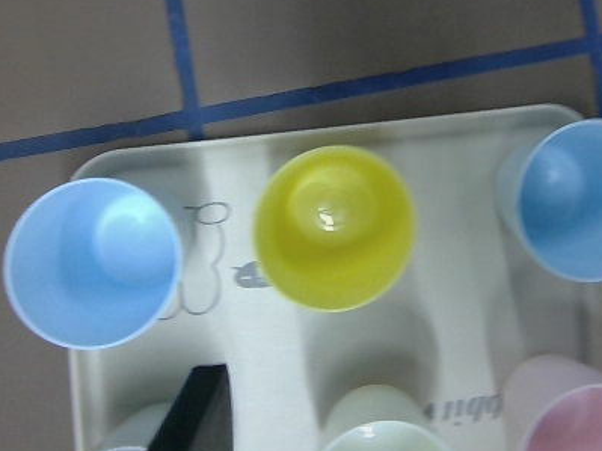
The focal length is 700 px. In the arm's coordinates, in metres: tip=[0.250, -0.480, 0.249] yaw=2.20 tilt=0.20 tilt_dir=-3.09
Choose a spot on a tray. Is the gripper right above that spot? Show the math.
Tray: at (469, 309)
Going straight down, the gripper lands at: (373, 258)
Error right in the picture ~ 0.061 m
Error up in the picture ~ -0.039 m
Picture right, in the arm's axes = (cos(yaw), sin(yaw)) = (cos(2.20), sin(2.20)) = (-0.589, 0.808)
Picture up, in the arm's axes = (-sin(yaw), cos(yaw)) = (-0.808, -0.589)
Move = error right * picture right + error up * picture up = 0.061 * (-0.589, 0.808) + (-0.039) * (-0.808, -0.589) = (-0.004, 0.072) m
Target = tip + move = (0.250, -0.480) + (-0.004, 0.072) = (0.246, -0.408) m
Length of the move = sqrt((-0.004)**2 + 0.072**2) = 0.072 m
Lined up (within 0.02 m)? 0.072 >= 0.02, so no
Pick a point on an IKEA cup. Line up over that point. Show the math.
IKEA cup: at (578, 427)
Going straight down, the gripper lands at: (373, 258)
Error right in the picture ~ 0.112 m
Error up in the picture ~ -0.099 m
Picture right, in the arm's axes = (cos(yaw), sin(yaw)) = (cos(2.20), sin(2.20)) = (-0.589, 0.808)
Picture up, in the arm's axes = (-sin(yaw), cos(yaw)) = (-0.808, -0.589)
Move = error right * picture right + error up * picture up = 0.112 * (-0.589, 0.808) + (-0.099) * (-0.808, -0.589) = (0.014, 0.149) m
Target = tip + move = (0.250, -0.480) + (0.014, 0.149) = (0.264, -0.331) m
Length of the move = sqrt(0.014**2 + 0.149**2) = 0.150 m
Lined up already (within 0.02 m)? 0.150 >= 0.02, so no
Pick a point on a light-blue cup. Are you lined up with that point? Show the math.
Light-blue cup: at (91, 261)
Going straight down, the gripper lands at: (373, 258)
Error right in the picture ~ -0.151 m
Error up in the picture ~ -0.002 m
Picture right, in the arm's axes = (cos(yaw), sin(yaw)) = (cos(2.20), sin(2.20)) = (-0.589, 0.808)
Picture up, in the arm's axes = (-sin(yaw), cos(yaw)) = (-0.808, -0.589)
Move = error right * picture right + error up * picture up = -0.151 * (-0.589, 0.808) + (-0.002) * (-0.808, -0.589) = (0.091, -0.121) m
Target = tip + move = (0.250, -0.480) + (0.091, -0.121) = (0.341, -0.601) m
Length of the move = sqrt(0.091**2 + (-0.121)**2) = 0.151 m
Lined up (within 0.02 m)? 0.151 >= 0.02, so no
